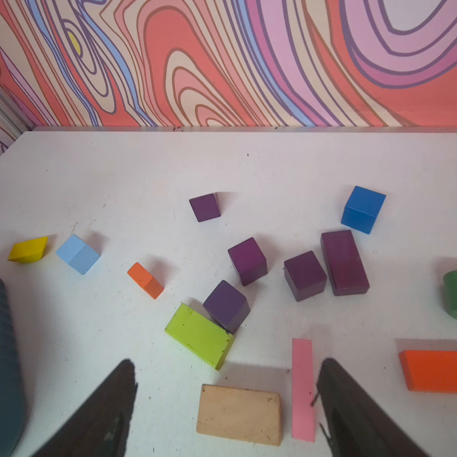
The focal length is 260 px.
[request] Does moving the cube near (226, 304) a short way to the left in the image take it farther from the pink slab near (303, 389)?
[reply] yes
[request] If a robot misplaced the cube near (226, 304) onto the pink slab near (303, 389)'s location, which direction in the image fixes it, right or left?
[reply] left
